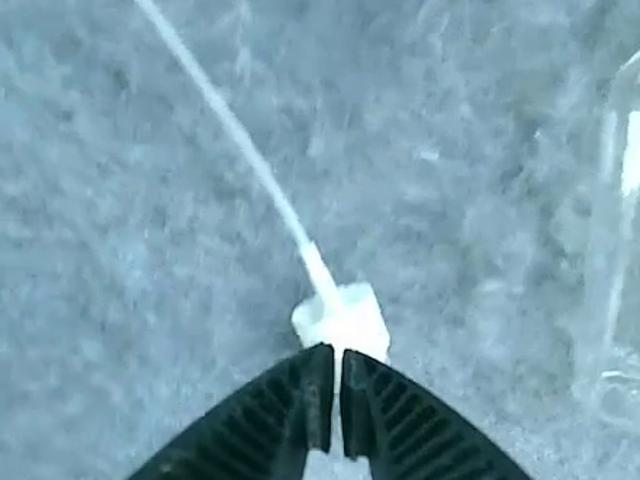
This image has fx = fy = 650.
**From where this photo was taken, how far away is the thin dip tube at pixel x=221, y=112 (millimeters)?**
Roughly 176 mm from the viewpoint.

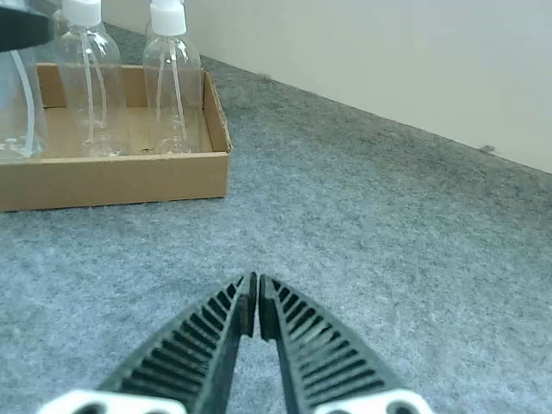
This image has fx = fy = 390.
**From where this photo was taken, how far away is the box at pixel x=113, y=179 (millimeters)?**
Roughly 263 mm from the viewpoint.

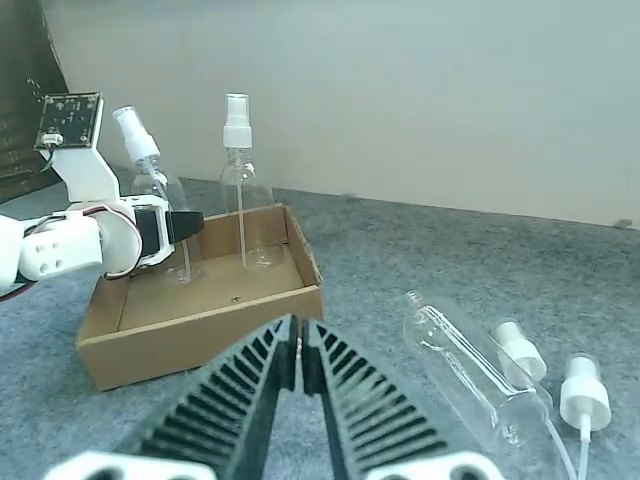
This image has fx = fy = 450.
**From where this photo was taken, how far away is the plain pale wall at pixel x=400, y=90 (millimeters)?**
Roughly 434 mm from the viewpoint.

